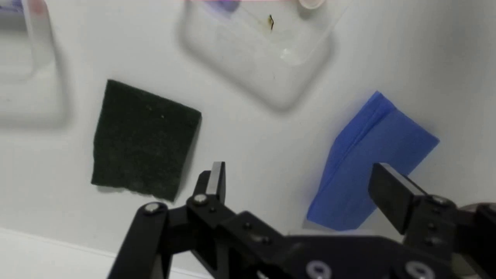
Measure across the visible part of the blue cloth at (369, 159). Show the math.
True size ≈ 18.6 cm
Edge pixels: (316, 222), (407, 116)
Size in pixels = √((407 - 316)² + (222 - 116)²) = 140 px
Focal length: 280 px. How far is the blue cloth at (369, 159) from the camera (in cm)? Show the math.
Distance from the camera = focal length · true size / size in pixels = 280 · 18.6 / 140 = 37.2 cm
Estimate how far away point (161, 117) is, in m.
0.360
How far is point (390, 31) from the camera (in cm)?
34.4
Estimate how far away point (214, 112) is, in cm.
36.5
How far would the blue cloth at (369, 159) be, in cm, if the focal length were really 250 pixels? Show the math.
Distance from the camera = focal length · true size / size in pixels = 250 · 18.6 / 140 = 33.2 cm
